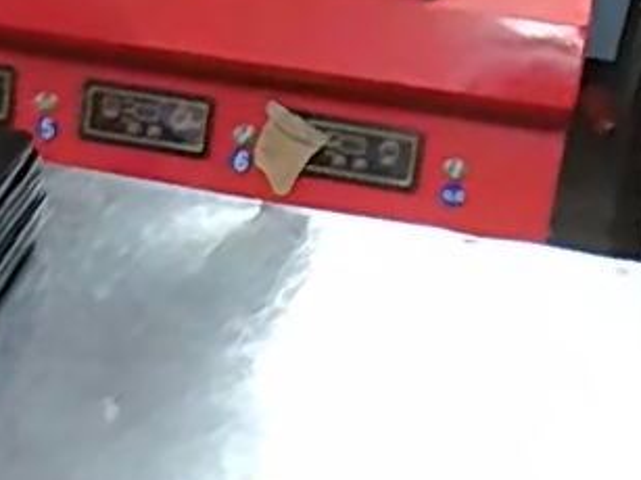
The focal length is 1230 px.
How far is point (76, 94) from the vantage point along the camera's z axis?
3.903 ft

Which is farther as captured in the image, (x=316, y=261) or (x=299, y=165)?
(x=299, y=165)

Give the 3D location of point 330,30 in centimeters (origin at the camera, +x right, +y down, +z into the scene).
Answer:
(0.9, -19.0, 111.7)

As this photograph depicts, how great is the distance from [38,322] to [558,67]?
0.57 meters

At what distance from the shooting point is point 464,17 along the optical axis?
3.479 ft

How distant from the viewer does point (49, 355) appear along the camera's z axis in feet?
2.13

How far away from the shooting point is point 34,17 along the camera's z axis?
1.20 metres

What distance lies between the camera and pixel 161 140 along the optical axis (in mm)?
1181

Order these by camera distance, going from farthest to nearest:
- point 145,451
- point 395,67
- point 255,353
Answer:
point 395,67 > point 255,353 > point 145,451

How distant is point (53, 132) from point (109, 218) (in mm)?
467

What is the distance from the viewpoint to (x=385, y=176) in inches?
45.76

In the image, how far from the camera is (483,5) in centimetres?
106.5

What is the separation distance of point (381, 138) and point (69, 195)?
446mm

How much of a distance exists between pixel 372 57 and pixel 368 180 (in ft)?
0.39

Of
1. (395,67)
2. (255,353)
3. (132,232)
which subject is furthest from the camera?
(395,67)

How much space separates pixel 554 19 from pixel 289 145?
266mm

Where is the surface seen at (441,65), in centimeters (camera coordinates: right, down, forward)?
(10.6, -15.3, 109.0)

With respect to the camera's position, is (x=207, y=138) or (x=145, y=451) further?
(x=207, y=138)

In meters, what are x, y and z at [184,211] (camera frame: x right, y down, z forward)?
(-0.084, -0.017, 0.757)

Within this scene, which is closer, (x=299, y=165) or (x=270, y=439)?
(x=270, y=439)

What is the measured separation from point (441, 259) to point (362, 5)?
37.9cm

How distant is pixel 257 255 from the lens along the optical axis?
72.6 cm

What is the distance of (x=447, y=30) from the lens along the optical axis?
107.1cm
